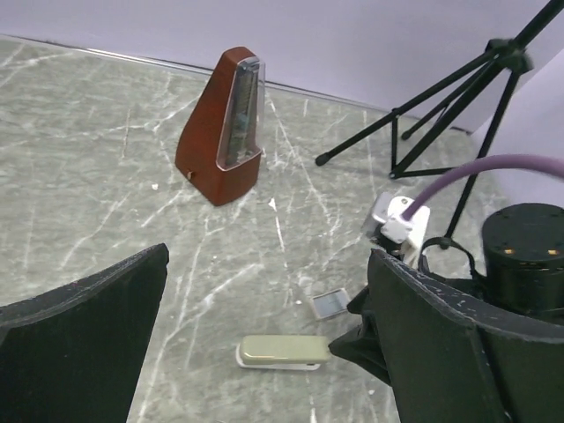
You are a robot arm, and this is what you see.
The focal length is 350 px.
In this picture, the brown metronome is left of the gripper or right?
left
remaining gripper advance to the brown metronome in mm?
265 millimeters
